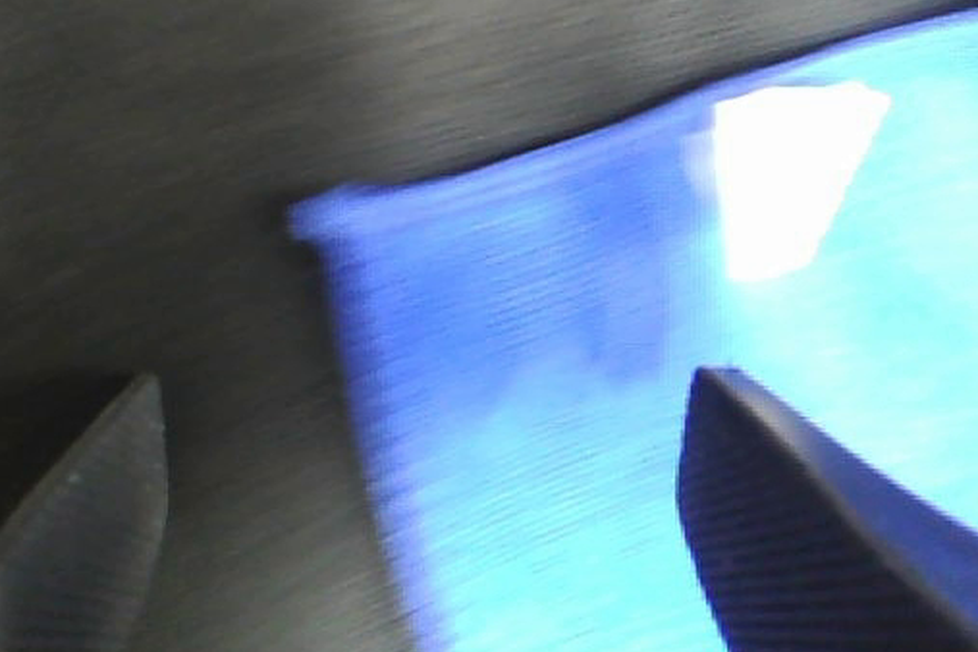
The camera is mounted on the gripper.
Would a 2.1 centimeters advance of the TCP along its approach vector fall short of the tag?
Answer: Yes
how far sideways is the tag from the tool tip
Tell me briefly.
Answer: Probably 5.8 centimeters right.
